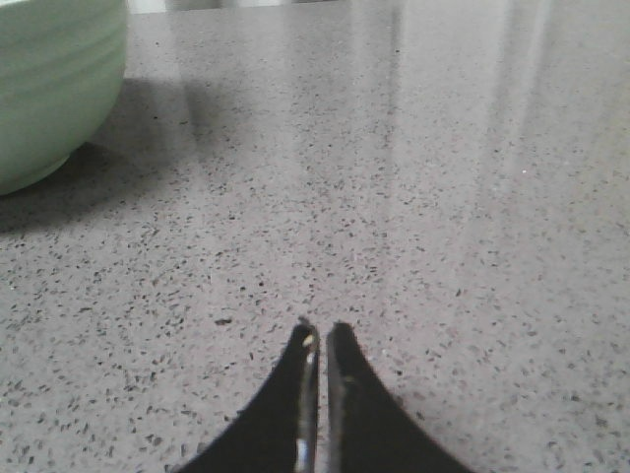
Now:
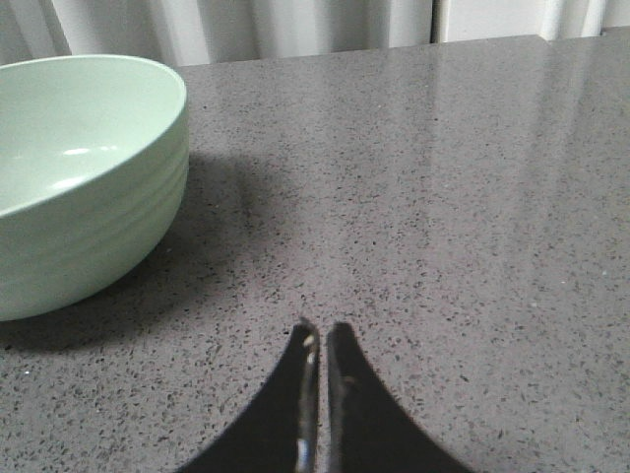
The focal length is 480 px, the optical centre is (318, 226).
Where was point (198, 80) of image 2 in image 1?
[152, 23]
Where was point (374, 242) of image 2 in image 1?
[330, 145]
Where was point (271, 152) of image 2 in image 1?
[225, 76]
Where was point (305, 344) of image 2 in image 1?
on the gripper
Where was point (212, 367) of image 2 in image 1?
[147, 247]
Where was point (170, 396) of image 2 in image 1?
[97, 273]
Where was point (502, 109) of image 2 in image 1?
[464, 44]
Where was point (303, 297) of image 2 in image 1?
[252, 189]
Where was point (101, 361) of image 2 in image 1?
[22, 246]
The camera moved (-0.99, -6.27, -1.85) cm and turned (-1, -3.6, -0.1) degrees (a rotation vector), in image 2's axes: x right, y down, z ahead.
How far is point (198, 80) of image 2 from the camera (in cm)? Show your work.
In image 1: (152, 23)
Lens distortion: small
Without the rotation = (152, 23) rotated by (1, 3.6, 0.1) degrees = (184, 17)
Disparity in y = 17 - 80 = -63 px
Pixels from centre = 17 - 226 = -209 px
Depth = (focal length * move down - pixels from centre * move ahead) / disparity = (480 * (-6.27) - (-209) * (-1.85)) / (-63) = (-3009.6 - 386.65) / (-63) = -3396.25 / (-63) = 53.9 cm
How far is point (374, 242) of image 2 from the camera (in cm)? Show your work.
In image 1: (330, 145)
Lens distortion: small
Without the rotation = (330, 145) rotated by (1, 3.6, 0.1) degrees = (361, 136)
Disparity in y = 136 - 242 = -106 px
Pixels from centre = 136 - 226 = -90 px
Depth = (focal length * move down - pixels from centre * move ahead) / disparity = (480 * (-6.27) - (-90) * (-1.85)) / (-106) = (-3009.6 - 166.5) / (-106) = -3176.1 / (-106) = 30.0 cm
